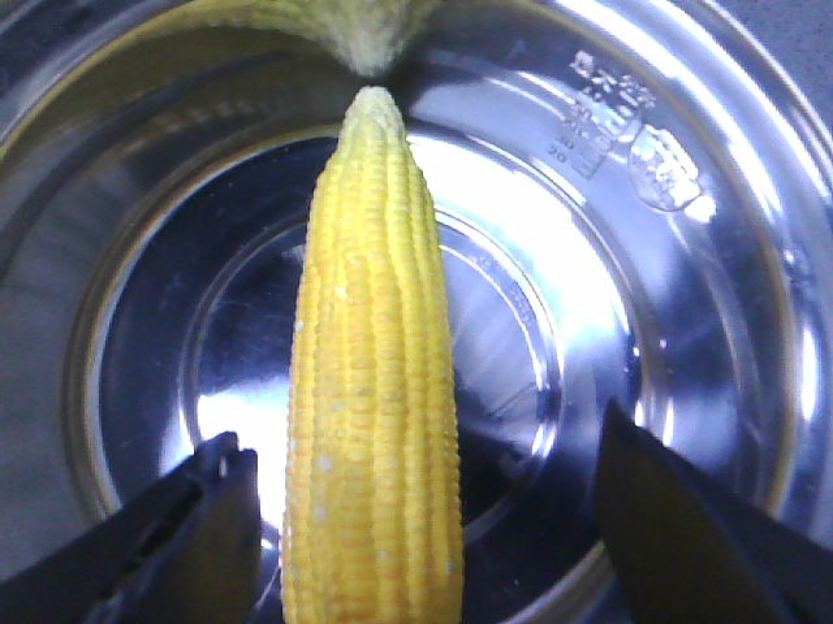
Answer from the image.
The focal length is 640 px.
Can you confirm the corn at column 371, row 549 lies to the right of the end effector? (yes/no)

no

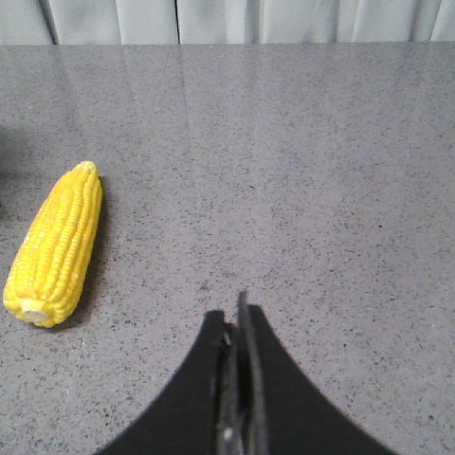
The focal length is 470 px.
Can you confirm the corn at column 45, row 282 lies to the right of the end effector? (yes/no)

no

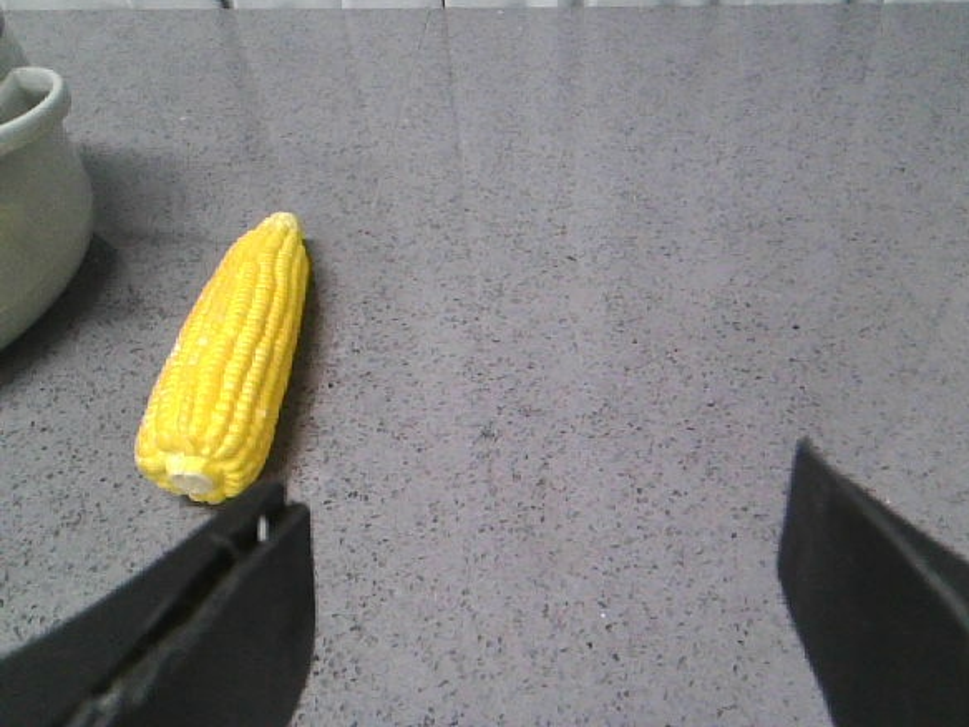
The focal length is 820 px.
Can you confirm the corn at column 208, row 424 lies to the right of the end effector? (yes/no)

no

